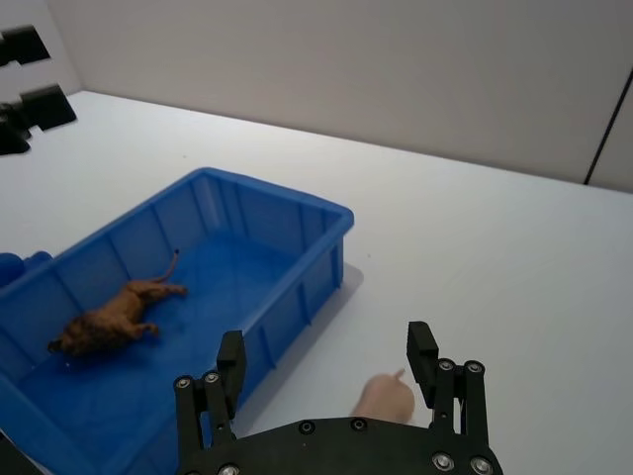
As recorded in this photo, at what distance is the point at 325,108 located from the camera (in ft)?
1.895

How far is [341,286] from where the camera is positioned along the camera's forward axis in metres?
0.349

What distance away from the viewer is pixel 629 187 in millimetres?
428

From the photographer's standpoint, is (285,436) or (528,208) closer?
(285,436)

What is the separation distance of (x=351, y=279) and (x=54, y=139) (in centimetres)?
60.4

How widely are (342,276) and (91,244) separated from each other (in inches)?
8.23

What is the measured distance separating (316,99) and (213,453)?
0.541 m

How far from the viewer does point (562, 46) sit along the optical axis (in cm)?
38.9

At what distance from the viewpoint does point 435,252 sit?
375 mm

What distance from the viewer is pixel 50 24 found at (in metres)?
0.784

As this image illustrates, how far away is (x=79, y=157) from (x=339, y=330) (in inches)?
20.25

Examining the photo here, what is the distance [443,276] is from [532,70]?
25.3 centimetres

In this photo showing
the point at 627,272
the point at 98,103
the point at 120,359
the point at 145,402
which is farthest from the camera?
the point at 98,103

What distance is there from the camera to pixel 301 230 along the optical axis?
355mm

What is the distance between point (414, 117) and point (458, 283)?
26.5cm

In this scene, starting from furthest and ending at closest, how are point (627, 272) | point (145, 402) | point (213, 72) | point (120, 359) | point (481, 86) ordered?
point (213, 72), point (481, 86), point (627, 272), point (120, 359), point (145, 402)

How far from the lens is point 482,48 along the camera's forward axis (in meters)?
0.428

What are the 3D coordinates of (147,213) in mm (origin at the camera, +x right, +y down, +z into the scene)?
(-148, -22, 345)

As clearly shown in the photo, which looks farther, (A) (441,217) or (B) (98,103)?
(B) (98,103)

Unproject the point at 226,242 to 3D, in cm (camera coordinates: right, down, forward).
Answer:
(-9.1, 0.5, 40.2)

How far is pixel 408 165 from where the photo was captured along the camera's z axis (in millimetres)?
506

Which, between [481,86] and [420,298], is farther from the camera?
[481,86]

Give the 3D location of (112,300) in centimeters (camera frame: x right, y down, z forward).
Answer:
(-16.3, 5.0, 31.3)
